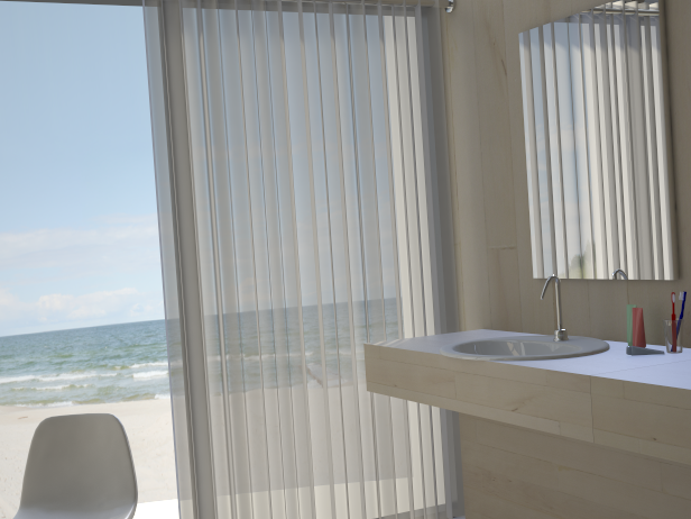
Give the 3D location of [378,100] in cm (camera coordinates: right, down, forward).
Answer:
(12, -61, 380)

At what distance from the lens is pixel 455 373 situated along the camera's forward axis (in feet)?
10.3

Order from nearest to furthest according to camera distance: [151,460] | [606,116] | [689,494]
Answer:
[689,494], [606,116], [151,460]

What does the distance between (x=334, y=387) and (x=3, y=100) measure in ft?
34.8

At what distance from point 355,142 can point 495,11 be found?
0.70m

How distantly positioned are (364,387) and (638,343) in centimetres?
115

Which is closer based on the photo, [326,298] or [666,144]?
[666,144]

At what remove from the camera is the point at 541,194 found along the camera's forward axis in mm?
3513

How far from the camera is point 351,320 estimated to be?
3.72m

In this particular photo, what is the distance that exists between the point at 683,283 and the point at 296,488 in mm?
1521

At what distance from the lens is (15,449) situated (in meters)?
13.0

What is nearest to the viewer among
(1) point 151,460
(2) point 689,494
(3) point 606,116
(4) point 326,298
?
(2) point 689,494

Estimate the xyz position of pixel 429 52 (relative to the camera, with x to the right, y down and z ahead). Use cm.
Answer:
(33, -81, 392)

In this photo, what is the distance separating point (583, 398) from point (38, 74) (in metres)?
11.8

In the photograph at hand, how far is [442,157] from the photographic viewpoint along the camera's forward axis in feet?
12.9

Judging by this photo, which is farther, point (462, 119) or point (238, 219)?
point (462, 119)

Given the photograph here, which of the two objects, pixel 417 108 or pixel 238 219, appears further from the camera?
pixel 417 108

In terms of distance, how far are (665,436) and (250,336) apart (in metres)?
1.60

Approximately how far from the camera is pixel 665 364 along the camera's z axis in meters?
2.71

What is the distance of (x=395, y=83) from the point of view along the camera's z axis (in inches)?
151

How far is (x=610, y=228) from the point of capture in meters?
3.22

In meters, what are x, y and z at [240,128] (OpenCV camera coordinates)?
(-0.37, -0.46, 3.52)

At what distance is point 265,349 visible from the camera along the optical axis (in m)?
3.59
